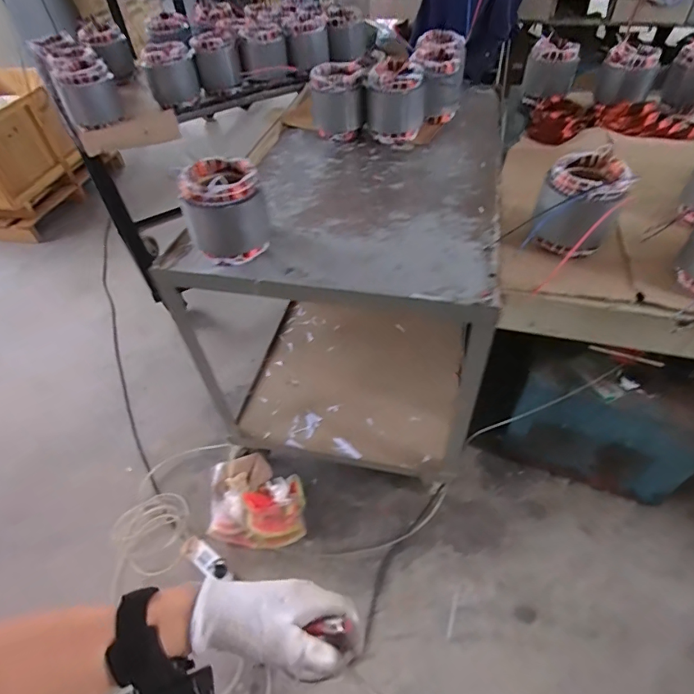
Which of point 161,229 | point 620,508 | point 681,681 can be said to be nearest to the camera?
point 681,681

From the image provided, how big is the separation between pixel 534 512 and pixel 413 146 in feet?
3.875

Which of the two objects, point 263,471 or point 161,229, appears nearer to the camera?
point 263,471

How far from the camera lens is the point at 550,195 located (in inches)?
35.82

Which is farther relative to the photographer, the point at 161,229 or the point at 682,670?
the point at 161,229

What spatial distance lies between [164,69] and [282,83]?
1.384ft

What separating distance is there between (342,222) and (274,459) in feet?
2.744

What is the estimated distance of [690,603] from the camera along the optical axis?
1.220 meters

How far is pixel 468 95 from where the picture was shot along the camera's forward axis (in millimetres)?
1521

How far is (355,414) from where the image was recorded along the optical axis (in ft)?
4.679

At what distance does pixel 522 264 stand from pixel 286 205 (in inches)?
22.28

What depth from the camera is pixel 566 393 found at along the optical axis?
3.942 ft

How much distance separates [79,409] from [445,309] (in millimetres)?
1562

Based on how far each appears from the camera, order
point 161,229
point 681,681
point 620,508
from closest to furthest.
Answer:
1. point 681,681
2. point 620,508
3. point 161,229

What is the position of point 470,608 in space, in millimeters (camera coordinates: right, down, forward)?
(339, 715, 1224)

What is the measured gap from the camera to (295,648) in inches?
13.40

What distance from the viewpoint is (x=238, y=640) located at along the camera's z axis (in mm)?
335

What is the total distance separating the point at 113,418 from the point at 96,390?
168 millimetres

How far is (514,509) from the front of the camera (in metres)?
1.417

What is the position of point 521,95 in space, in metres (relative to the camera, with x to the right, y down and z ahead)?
(0.644, -0.931, 1.653)

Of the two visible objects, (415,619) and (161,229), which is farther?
(161,229)

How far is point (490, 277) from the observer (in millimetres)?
853

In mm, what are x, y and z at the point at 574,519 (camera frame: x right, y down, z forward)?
(704, 535, 1387)
